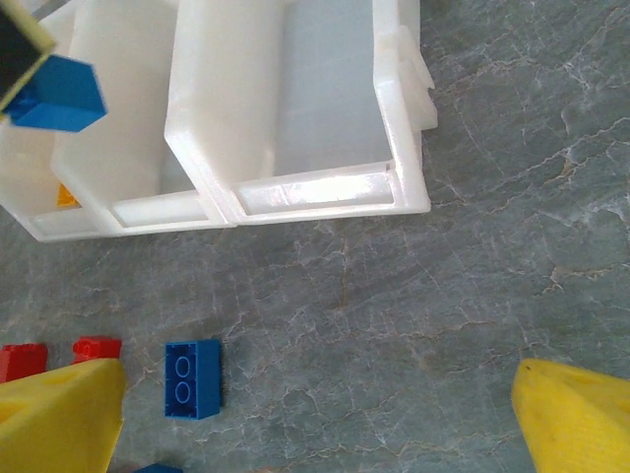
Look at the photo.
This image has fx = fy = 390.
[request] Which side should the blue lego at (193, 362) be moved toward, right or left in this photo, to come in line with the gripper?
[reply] right
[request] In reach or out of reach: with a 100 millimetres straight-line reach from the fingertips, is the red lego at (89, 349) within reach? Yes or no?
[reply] no
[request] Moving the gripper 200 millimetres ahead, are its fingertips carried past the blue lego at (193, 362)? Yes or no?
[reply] yes
